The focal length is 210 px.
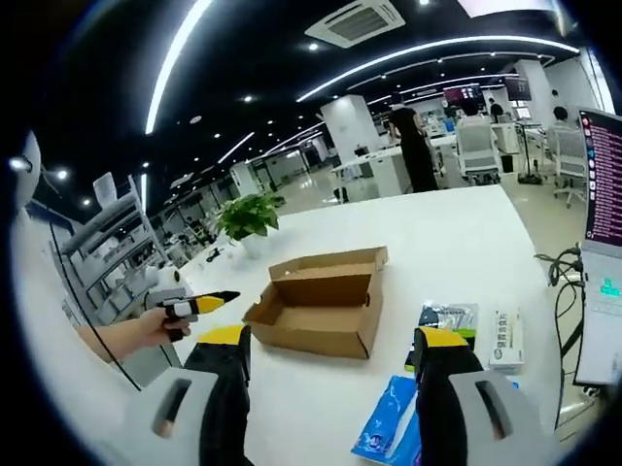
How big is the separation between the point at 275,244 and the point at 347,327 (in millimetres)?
782

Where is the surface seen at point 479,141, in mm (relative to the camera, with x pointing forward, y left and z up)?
(1541, -1613, 1025)

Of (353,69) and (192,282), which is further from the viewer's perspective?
(353,69)

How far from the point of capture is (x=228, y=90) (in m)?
2.415

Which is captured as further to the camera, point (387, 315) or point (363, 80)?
point (363, 80)

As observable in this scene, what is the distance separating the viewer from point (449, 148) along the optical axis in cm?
232.5

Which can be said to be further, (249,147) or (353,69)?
(249,147)

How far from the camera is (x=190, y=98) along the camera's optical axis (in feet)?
6.591

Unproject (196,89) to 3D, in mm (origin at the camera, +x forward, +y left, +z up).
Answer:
(1918, 1904, 2158)

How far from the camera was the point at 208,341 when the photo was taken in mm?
80

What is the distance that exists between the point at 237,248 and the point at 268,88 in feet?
10.805

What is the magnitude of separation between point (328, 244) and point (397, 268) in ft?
1.207

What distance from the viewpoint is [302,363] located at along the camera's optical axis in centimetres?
36.8

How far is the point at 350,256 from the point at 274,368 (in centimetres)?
37.1

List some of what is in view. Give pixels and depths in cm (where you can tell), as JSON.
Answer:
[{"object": "dark green packet", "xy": [448, 319], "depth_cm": 32.3}, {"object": "table", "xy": [456, 233], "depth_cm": 55.4}, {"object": "potted plant", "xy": [248, 216], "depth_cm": 92.0}, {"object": "monitor", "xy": [602, 183]}, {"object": "box", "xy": [321, 311], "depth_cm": 49.8}, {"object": "white packet", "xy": [505, 340]}]

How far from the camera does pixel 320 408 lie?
26.2 centimetres

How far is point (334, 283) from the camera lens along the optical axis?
1.534 ft

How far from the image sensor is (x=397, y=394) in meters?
0.206
